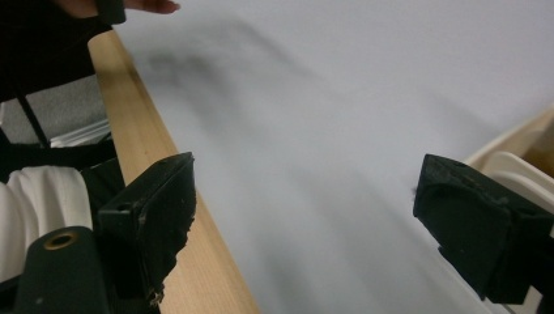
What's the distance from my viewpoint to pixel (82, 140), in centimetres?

121.4 centimetres.

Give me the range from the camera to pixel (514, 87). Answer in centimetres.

26.5 centimetres.

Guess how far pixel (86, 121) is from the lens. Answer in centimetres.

130.3 centimetres.

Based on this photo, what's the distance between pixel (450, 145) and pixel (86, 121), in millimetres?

1487 millimetres.

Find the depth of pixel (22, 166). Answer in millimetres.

326 millimetres.

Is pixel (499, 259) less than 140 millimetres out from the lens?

Yes.

